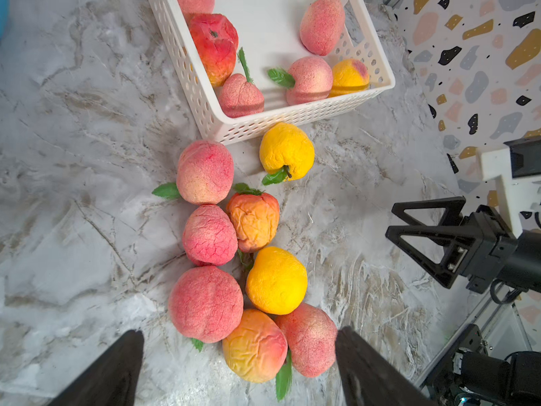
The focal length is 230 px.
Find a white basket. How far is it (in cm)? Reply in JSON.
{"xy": [268, 30], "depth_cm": 38.8}
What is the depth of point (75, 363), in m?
0.21
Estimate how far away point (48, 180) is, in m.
0.23
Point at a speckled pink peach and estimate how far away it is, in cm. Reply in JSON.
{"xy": [210, 244], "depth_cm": 22.2}
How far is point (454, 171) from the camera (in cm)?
60.9
